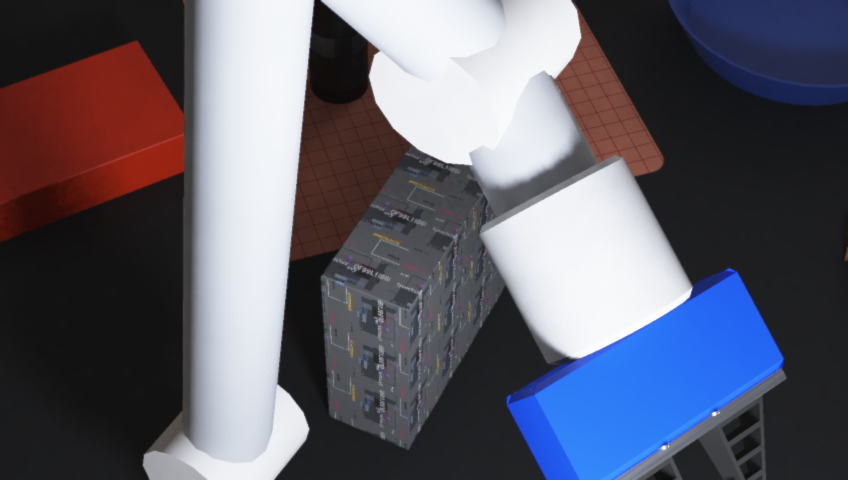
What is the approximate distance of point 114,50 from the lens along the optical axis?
1355 mm

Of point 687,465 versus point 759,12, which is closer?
point 687,465

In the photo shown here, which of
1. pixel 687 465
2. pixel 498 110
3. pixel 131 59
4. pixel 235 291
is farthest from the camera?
pixel 131 59

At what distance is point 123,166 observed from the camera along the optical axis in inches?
50.66

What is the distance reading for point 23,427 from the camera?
117.0 cm

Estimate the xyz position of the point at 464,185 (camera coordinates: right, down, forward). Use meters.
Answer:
(0.027, -0.036, 1.103)

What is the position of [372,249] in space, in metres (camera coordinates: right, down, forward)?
(-0.033, 0.006, 1.067)

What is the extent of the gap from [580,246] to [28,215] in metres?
0.67

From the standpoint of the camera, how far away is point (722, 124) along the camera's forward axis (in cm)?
136.5

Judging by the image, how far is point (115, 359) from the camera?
3.965 feet

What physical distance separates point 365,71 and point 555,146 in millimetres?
647

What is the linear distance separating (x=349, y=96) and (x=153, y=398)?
0.32m

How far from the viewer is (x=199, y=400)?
2.979 feet

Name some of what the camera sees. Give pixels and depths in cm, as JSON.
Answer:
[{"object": "box", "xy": [407, 297], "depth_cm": 104.3}]

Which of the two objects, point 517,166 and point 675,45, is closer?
point 517,166

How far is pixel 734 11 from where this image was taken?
144.7cm

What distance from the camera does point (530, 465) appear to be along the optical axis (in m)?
1.15

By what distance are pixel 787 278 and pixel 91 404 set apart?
0.53 metres
